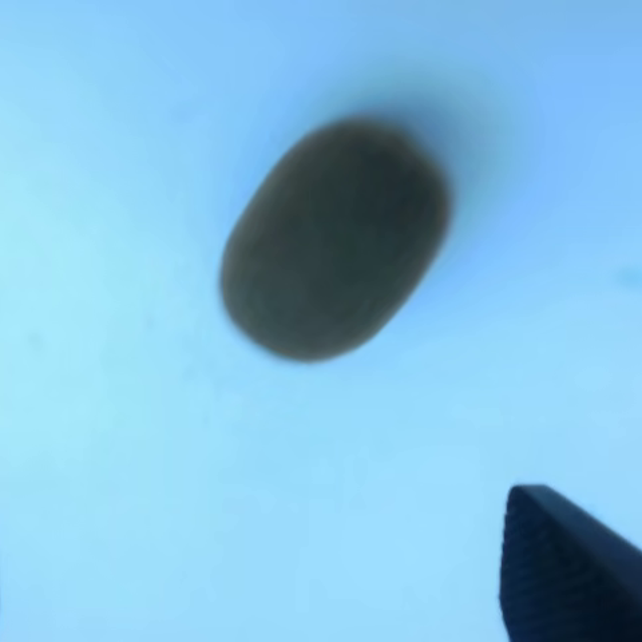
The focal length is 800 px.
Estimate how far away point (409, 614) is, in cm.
29.4
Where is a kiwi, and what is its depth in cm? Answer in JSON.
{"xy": [339, 238], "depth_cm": 21.8}
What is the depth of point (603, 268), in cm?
24.7
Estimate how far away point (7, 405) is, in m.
0.297
